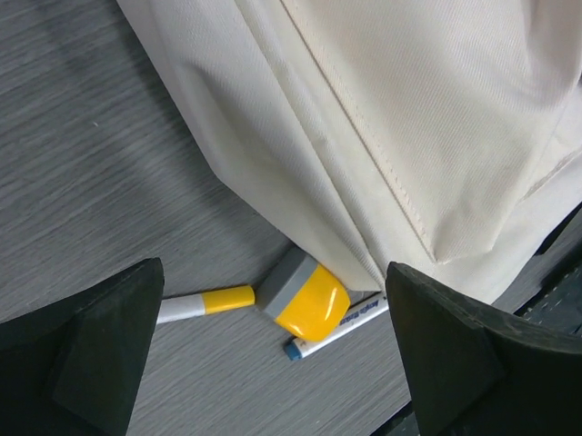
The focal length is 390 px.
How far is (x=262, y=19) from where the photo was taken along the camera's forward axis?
12.5cm

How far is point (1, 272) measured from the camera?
182 millimetres

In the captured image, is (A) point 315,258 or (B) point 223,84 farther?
(A) point 315,258

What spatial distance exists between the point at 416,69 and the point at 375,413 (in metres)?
0.265

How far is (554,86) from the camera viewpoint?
0.150 m

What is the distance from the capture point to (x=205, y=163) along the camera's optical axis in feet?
0.698

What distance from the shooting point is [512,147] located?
6.23 inches

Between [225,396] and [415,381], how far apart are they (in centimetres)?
16.6

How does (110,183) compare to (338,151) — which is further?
(110,183)

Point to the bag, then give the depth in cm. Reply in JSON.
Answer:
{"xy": [404, 118], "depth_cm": 16.2}

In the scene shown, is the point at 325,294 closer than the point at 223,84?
No

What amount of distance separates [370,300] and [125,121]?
0.633 feet

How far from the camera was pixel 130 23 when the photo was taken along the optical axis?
6.89 inches

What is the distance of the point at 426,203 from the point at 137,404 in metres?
0.195

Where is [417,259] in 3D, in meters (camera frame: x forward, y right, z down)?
(0.185, 0.059, 0.019)

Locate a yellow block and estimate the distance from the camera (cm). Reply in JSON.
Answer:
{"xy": [308, 304], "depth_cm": 23.4}

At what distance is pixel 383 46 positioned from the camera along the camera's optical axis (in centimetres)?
14.9

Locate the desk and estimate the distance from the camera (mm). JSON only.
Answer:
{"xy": [31, 136], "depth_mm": 177}

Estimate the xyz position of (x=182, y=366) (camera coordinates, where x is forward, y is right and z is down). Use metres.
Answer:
(0.232, -0.065, 0.089)

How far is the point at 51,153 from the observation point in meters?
0.181
